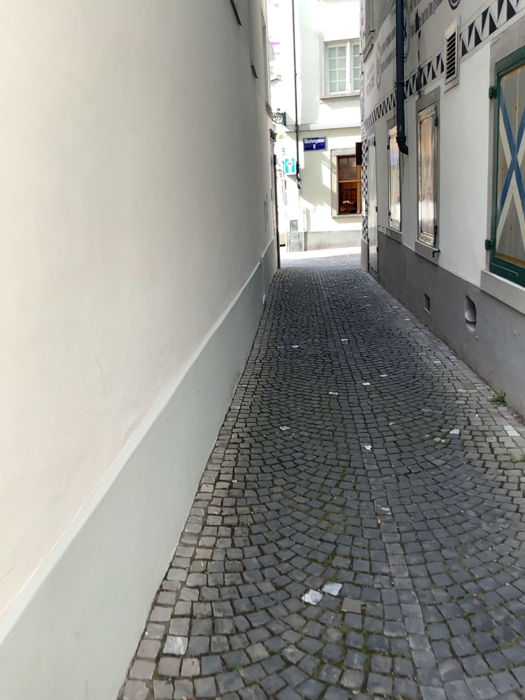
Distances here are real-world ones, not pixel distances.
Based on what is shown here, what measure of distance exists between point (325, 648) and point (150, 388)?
1.22 metres

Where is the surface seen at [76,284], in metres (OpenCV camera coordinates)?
(-0.55, -0.17, 1.74)

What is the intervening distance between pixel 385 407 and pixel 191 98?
2.58 meters

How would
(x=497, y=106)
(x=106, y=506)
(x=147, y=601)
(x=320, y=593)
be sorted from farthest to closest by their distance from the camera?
1. (x=497, y=106)
2. (x=320, y=593)
3. (x=147, y=601)
4. (x=106, y=506)

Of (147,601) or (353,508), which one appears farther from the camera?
(353,508)

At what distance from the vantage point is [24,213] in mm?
1405

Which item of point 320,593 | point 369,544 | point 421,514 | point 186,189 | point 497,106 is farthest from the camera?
point 497,106

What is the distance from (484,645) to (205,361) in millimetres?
2176

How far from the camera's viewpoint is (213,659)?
2039 mm

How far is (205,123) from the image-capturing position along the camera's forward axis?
405 centimetres

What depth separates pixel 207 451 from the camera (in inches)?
142

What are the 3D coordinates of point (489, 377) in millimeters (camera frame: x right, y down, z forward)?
(1839, 283, 4672)

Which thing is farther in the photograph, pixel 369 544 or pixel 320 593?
pixel 369 544

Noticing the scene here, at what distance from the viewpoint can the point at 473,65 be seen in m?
4.54

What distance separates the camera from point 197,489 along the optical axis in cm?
321

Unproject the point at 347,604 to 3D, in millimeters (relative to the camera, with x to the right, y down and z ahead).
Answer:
(344, 1050, 2322)

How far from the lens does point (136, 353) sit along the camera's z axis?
7.68ft

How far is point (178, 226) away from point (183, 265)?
0.75 feet

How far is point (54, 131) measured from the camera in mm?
1590

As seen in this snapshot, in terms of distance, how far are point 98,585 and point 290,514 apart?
1403 mm

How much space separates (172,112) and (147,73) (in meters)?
0.50

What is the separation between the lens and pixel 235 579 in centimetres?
246

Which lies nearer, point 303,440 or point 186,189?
point 186,189
